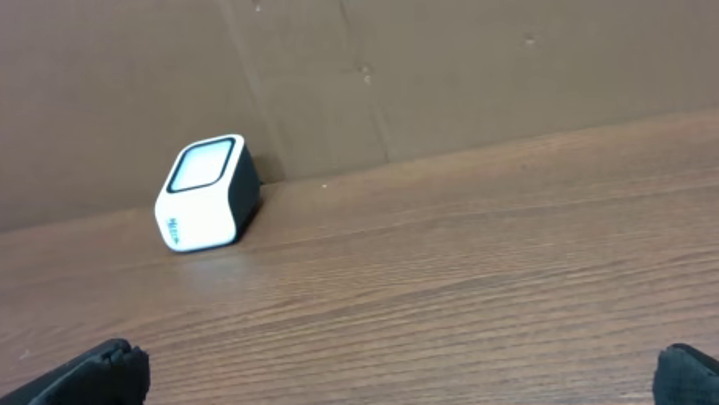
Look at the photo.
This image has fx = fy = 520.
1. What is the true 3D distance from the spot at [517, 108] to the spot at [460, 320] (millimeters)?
312
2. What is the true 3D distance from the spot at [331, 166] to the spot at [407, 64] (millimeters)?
174
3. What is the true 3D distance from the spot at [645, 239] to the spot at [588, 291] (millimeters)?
74
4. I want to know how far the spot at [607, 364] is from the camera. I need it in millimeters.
295
